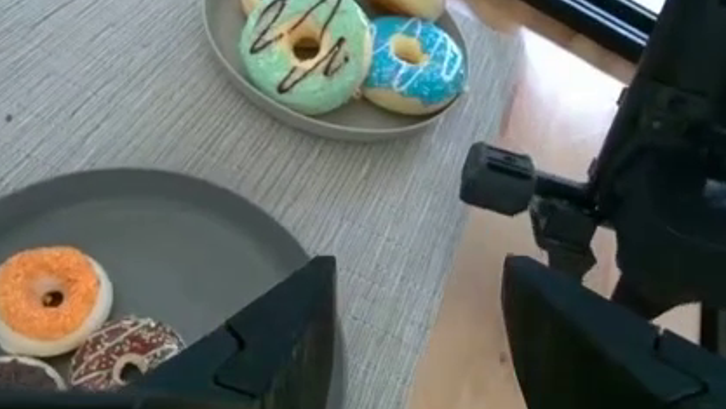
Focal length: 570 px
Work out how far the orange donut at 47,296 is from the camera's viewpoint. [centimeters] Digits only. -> 25.2
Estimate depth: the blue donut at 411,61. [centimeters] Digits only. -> 39.8
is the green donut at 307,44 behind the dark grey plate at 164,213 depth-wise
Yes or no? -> Yes
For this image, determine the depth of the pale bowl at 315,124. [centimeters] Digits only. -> 36.3
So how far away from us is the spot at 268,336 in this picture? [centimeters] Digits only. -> 7.1
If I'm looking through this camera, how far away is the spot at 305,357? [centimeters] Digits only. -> 7.9
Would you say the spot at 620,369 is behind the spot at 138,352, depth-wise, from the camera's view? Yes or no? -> No
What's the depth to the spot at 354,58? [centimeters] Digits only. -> 35.1
